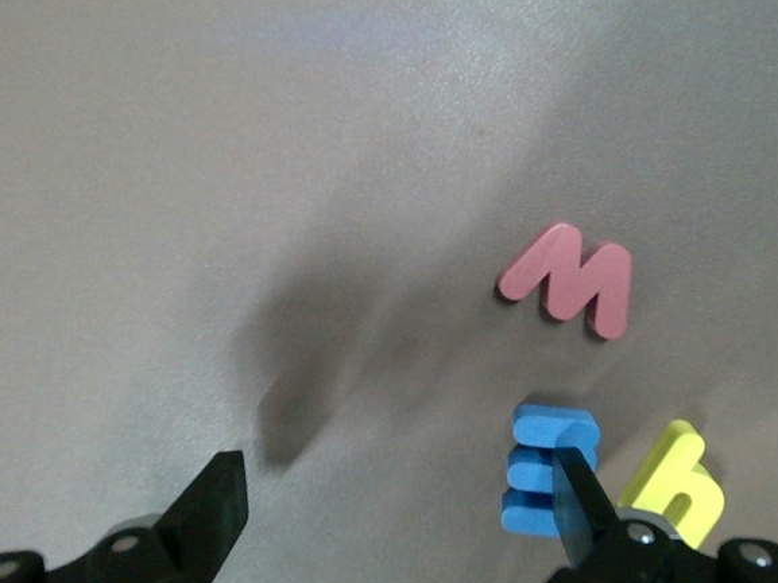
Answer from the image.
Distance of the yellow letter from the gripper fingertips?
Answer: 8.0 centimetres
